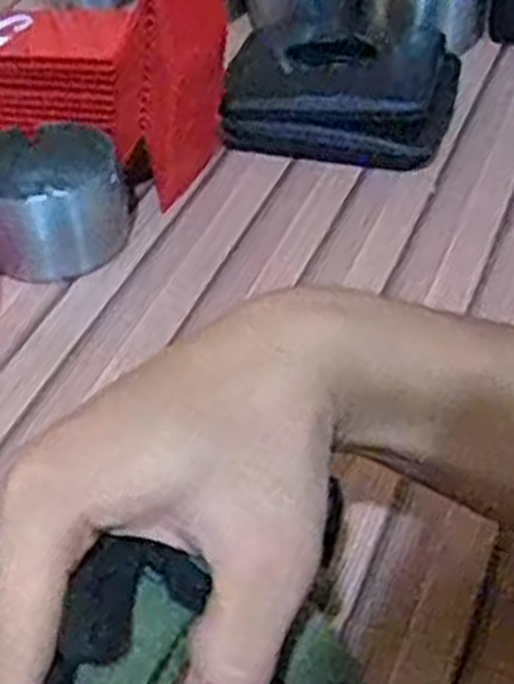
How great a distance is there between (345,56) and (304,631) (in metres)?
0.406

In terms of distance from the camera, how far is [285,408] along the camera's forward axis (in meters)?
0.271

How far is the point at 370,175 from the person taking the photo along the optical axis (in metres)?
0.593

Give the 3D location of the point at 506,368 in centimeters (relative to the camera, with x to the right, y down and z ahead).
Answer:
(7.5, 0.8, 30.8)

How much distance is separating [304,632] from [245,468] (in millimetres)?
70

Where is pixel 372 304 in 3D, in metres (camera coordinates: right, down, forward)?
(0.034, -0.011, 0.301)

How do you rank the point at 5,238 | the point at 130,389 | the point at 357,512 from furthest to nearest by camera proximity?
1. the point at 5,238
2. the point at 357,512
3. the point at 130,389

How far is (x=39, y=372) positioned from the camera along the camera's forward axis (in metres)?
0.476

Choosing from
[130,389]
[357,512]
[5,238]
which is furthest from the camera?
[5,238]

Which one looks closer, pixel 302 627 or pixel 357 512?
pixel 302 627

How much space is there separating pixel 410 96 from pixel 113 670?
43.3cm

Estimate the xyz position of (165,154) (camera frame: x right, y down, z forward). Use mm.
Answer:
(-51, -102, 556)

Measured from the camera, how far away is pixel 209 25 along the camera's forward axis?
0.532 meters

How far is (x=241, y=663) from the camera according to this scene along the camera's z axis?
25.0 cm

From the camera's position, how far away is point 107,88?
525mm

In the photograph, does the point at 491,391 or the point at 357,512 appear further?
the point at 357,512

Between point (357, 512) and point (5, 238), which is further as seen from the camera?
point (5, 238)

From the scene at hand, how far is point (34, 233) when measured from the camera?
52.2 centimetres

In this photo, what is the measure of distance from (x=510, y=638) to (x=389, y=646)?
43 mm

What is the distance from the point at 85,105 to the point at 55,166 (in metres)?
0.043

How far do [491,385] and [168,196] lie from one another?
311mm

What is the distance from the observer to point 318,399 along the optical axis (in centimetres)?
27.8

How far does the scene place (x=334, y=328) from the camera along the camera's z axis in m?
0.289
